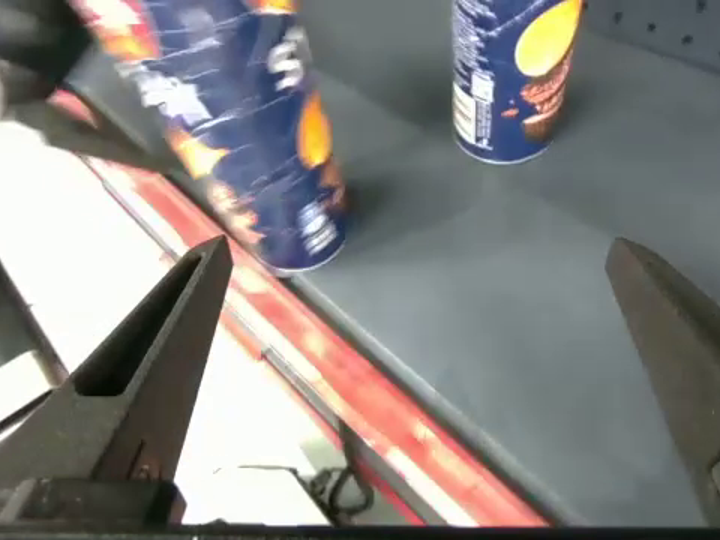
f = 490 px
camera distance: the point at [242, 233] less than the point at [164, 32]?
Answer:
No.
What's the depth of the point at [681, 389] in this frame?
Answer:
0.090 m.
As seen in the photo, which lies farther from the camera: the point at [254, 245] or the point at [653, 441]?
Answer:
The point at [254, 245].
